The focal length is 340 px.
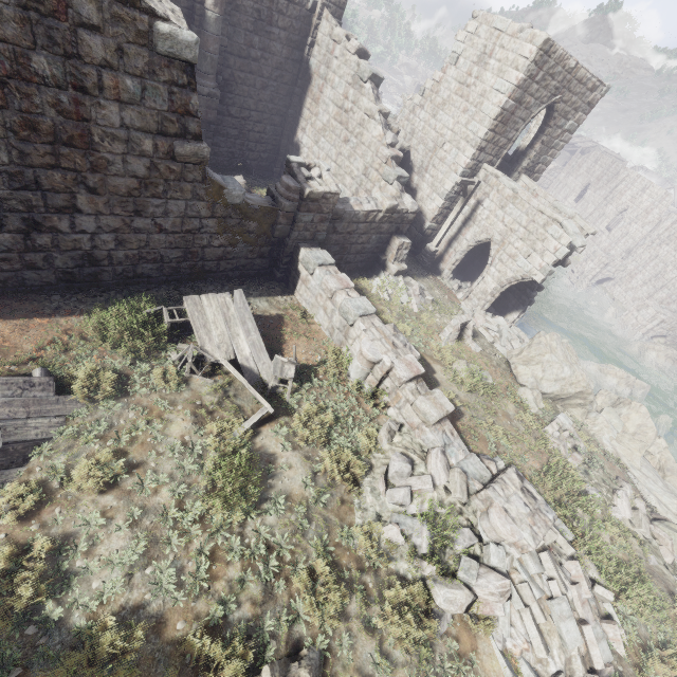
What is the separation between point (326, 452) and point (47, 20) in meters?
8.75

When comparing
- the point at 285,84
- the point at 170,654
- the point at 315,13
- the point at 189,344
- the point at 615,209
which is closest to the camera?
the point at 170,654

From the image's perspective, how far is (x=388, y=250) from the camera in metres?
14.5

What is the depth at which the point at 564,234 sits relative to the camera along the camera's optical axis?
1352 centimetres

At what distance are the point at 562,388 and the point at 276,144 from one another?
59.1ft

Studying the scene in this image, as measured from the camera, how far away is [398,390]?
8805 mm

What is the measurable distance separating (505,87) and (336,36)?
291 inches

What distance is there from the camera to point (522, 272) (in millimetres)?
15070

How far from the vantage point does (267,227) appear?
10.3 m

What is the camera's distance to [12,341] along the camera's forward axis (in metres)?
6.96

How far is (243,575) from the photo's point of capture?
17.8ft

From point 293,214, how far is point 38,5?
6.25 meters

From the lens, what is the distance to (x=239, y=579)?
5.37 metres

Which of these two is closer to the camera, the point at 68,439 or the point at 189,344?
the point at 68,439

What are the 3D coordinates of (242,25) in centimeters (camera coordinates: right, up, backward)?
(-395, 1289, -1396)

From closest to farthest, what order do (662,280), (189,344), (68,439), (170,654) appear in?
(170,654) < (68,439) < (189,344) < (662,280)

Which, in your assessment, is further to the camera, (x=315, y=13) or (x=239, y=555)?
(x=315, y=13)

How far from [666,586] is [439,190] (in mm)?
16398

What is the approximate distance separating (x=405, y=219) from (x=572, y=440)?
32.6ft

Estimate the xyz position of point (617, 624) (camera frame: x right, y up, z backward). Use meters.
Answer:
(5.53, -5.67, -6.71)

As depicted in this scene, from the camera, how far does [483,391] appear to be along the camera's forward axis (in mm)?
11320

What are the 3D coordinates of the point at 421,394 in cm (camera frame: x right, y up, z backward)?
(213, -143, -870)

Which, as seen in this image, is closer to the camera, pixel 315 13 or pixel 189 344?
pixel 189 344
